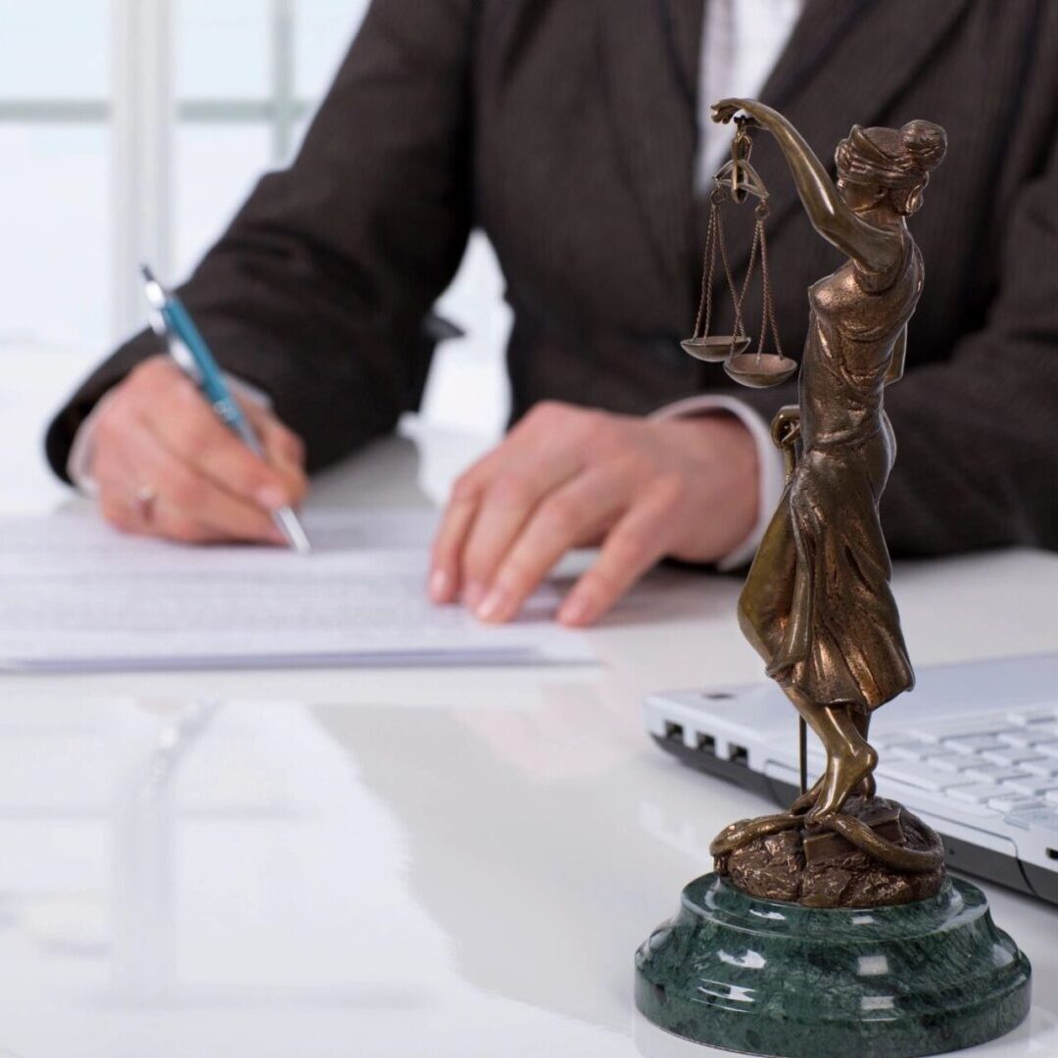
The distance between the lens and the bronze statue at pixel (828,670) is 93.7cm.
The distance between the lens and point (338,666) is 137.8cm.
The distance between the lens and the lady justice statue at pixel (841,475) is 93.5cm.
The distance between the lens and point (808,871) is 92.8cm.
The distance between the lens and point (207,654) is 137.6cm.
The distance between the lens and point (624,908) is 103.8cm.
